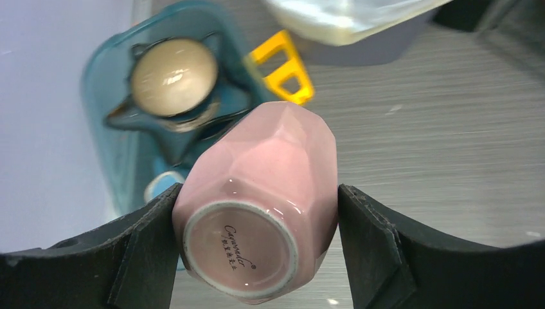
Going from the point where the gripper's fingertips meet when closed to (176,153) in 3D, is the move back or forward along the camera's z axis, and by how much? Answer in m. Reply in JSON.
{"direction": "forward", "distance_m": 0.237}

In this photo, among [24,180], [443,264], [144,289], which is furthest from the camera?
[24,180]

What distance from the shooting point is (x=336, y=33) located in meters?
0.285

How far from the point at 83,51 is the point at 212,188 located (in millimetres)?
501

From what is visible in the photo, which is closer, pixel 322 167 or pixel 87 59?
pixel 322 167

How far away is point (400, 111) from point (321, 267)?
10.23 inches

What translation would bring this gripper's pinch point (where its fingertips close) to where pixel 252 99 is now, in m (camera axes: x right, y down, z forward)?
(-0.026, -0.098, 0.250)

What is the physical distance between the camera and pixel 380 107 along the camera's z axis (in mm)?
427

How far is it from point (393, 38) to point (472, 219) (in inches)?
10.82

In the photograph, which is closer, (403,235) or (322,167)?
(403,235)

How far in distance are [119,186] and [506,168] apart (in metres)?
0.537

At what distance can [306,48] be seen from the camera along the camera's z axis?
0.427 m

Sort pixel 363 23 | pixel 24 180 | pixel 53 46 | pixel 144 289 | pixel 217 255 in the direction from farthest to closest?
pixel 53 46 > pixel 24 180 > pixel 363 23 > pixel 217 255 > pixel 144 289

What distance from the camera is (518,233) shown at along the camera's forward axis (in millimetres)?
364

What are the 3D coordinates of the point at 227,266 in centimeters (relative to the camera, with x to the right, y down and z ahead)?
(-1.9, 4.6, 11.4)

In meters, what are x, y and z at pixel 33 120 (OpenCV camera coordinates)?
(-0.329, -0.047, 0.378)

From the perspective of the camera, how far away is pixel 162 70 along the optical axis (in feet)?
1.252

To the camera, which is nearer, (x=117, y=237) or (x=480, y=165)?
(x=117, y=237)

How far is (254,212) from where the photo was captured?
10.2 centimetres

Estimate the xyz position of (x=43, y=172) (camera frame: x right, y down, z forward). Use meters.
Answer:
(-0.324, 0.024, 0.389)

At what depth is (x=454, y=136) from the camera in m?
0.401

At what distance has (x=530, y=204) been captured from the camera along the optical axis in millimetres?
369

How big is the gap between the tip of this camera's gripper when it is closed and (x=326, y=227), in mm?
42

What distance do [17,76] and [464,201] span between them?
0.623m

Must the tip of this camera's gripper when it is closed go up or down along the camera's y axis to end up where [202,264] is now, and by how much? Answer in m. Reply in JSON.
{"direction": "down", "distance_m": 0.028}

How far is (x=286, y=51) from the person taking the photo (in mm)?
458

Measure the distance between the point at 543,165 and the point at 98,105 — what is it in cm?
63.9
